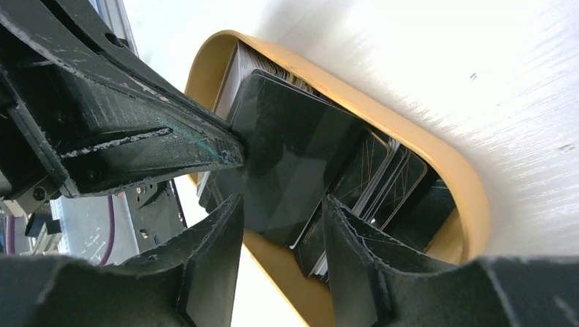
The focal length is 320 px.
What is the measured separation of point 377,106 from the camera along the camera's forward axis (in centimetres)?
14.6

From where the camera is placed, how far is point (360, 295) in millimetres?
67

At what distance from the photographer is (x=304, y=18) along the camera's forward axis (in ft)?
0.641

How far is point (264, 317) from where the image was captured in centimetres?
23.9

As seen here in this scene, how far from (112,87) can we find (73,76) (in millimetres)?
20

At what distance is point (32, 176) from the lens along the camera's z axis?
0.454ft

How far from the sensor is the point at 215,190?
0.171 m

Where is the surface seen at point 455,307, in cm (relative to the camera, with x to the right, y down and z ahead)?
(1.9, 1.7, 3.7)

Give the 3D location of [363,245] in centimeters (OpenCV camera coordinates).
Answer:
(2.0, 2.2, 8.6)

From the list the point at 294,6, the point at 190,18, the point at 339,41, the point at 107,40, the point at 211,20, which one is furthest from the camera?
the point at 190,18

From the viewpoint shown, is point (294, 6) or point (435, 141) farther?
point (294, 6)

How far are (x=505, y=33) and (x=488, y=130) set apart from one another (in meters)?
0.039

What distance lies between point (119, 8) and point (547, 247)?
18.39 inches

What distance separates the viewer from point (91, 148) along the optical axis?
0.143 meters

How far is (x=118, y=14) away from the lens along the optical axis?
39.2cm

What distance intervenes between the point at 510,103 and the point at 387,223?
7.0 centimetres

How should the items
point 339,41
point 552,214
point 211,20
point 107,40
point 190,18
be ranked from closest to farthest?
point 552,214 → point 107,40 → point 339,41 → point 211,20 → point 190,18

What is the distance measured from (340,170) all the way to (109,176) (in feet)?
0.372

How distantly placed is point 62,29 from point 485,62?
172 mm

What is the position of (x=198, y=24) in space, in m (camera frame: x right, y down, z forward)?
(-0.079, -0.121, 0.275)

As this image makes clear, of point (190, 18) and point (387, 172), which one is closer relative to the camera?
point (387, 172)

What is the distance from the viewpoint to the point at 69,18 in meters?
0.131

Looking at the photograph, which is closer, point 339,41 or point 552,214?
point 552,214
